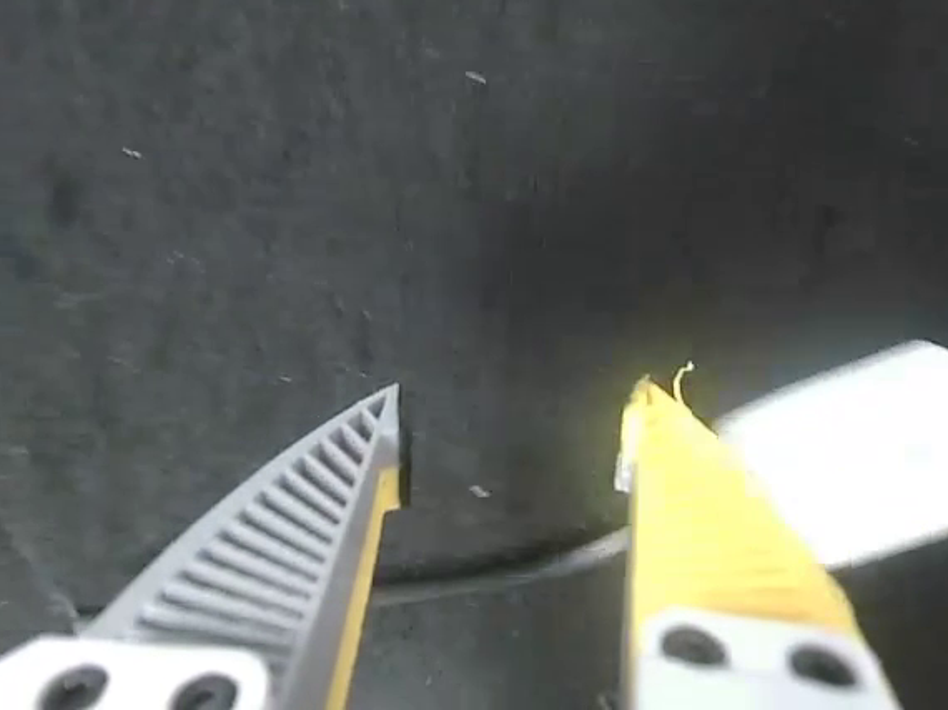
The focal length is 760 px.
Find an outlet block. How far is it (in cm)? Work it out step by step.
Pixel: (880, 453)
Edges: (846, 364), (908, 549)
Size in pixels = √((908 − 846)² + (549 − 364)²) = 195 px
Real size ≈ 4.2 cm
Distance from the camera = focal length × real size / size in pixels = 760 × 4.2 / 195 = 16.4 cm
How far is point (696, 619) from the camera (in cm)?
7.7
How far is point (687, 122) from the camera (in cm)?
15.2
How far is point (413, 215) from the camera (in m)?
0.15
